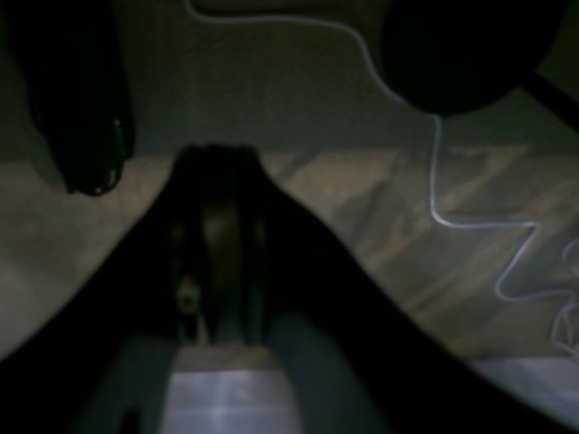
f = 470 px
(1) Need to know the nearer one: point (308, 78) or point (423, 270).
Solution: point (308, 78)
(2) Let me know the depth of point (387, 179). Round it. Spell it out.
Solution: sixty-three centimetres
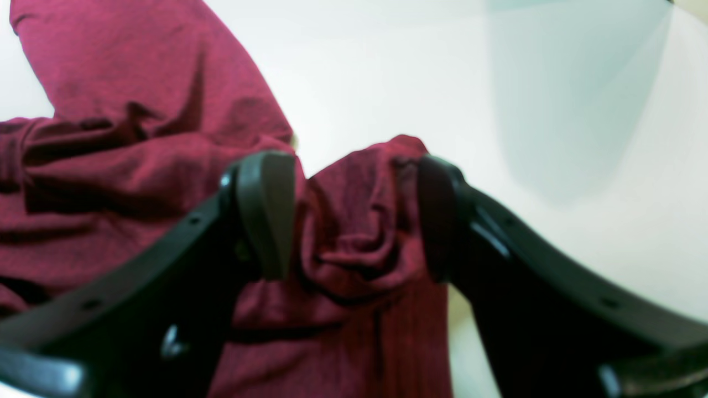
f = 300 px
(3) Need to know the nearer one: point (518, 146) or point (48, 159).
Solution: point (48, 159)
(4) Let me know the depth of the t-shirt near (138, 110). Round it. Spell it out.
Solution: seventeen centimetres
